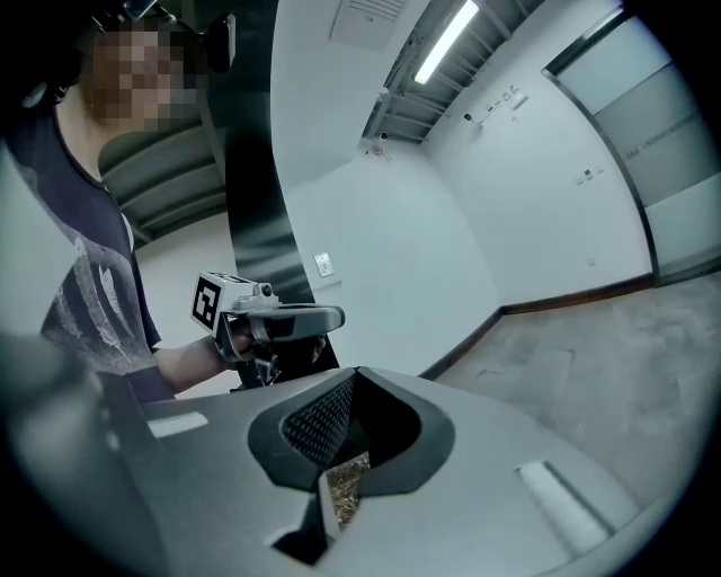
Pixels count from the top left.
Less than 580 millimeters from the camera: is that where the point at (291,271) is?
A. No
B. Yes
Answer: A. No
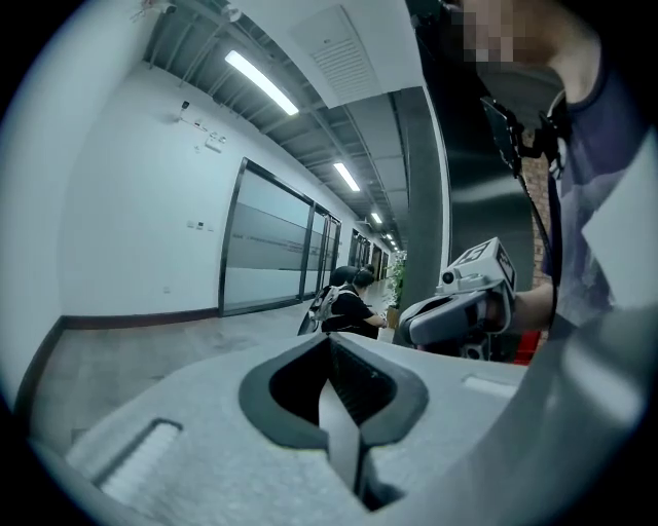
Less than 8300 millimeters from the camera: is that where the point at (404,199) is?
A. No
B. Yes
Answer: B. Yes
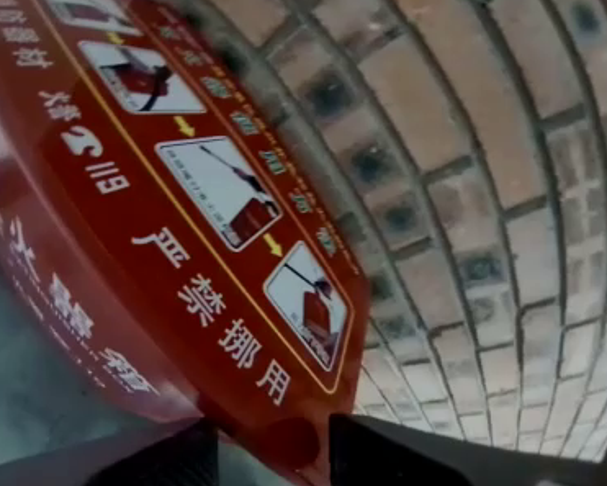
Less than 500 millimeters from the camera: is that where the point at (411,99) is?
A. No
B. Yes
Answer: B. Yes
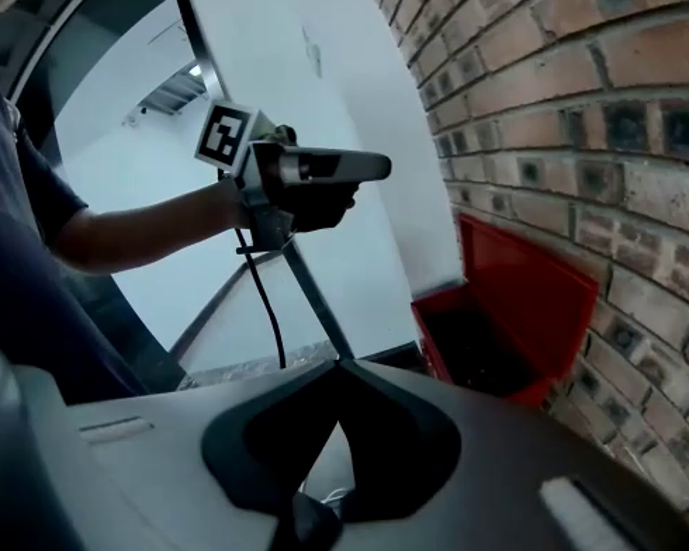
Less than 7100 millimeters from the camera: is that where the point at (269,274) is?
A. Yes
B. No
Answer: A. Yes
